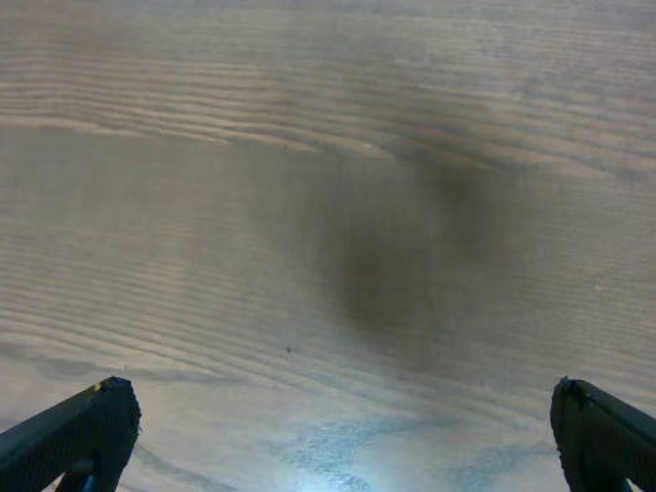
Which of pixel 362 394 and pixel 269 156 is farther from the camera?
pixel 269 156

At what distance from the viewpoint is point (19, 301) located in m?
0.353

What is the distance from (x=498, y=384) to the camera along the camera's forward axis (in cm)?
28.5

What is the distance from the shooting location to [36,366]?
334mm

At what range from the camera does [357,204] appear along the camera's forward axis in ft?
1.108

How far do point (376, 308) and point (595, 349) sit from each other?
0.476 feet

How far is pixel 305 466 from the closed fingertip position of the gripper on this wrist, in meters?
0.221

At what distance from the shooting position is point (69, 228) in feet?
1.206

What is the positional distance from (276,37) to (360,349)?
28.3 centimetres

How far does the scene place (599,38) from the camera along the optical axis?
353mm

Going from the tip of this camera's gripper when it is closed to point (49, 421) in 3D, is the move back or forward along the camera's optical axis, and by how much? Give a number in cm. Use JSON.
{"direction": "back", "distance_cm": 2.2}

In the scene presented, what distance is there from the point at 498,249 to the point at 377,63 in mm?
186

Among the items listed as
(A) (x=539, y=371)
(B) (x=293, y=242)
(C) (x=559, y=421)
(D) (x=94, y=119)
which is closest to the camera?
(C) (x=559, y=421)

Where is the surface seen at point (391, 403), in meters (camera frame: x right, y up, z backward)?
(0.042, -0.104, -0.291)

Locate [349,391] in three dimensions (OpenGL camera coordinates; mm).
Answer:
(14, -98, -297)

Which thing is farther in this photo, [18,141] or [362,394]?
[18,141]

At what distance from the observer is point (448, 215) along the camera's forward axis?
1.066 feet

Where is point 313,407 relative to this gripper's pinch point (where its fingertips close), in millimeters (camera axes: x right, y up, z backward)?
(-11, -75, -202)

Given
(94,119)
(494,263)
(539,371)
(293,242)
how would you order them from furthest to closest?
(94,119)
(293,242)
(494,263)
(539,371)

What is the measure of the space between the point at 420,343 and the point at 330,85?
22.4cm

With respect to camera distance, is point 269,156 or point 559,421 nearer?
point 559,421

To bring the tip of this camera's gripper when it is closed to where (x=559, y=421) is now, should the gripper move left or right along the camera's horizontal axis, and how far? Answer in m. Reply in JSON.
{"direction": "right", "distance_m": 0.050}

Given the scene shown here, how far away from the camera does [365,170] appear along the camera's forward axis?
0.346 metres

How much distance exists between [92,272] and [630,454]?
36.6 cm

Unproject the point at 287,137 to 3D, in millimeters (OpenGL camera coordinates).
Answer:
(-33, 89, -365)

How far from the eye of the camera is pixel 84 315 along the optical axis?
34.2cm

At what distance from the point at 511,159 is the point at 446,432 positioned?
20.2 cm
